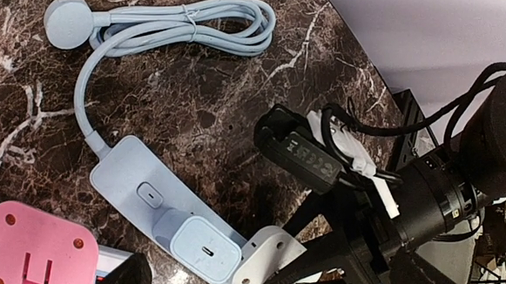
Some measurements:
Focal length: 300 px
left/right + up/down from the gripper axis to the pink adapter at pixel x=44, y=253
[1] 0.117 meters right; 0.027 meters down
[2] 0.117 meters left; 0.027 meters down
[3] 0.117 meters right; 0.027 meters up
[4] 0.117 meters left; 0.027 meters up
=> 2
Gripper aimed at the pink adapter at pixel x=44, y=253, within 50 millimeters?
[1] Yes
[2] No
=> 2
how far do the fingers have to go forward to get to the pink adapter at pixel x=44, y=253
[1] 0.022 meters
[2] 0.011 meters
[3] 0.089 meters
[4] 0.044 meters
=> 2
